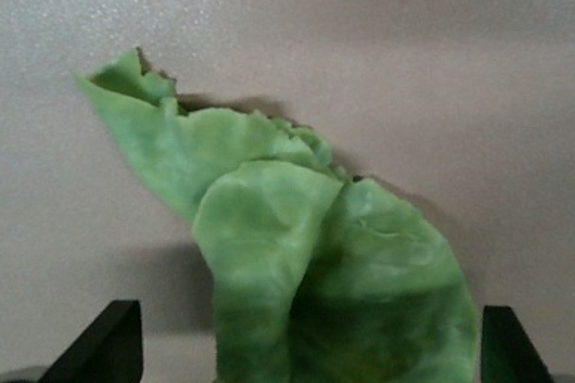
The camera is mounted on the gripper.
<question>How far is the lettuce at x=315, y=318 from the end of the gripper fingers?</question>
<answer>1.5 centimeters</answer>
